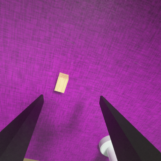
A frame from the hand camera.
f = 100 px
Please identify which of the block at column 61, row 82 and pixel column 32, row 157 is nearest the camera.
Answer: I'd say the block at column 61, row 82.
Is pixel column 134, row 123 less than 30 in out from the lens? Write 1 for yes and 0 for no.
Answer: 1
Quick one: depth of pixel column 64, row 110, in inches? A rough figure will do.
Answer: 11 in from the camera.
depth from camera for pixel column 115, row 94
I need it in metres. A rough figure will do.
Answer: I'd estimate 0.28 m.
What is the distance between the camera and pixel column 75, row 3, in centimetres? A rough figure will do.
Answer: Looks like 19 cm.
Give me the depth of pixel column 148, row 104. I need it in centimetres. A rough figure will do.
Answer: 31 cm, roughly.
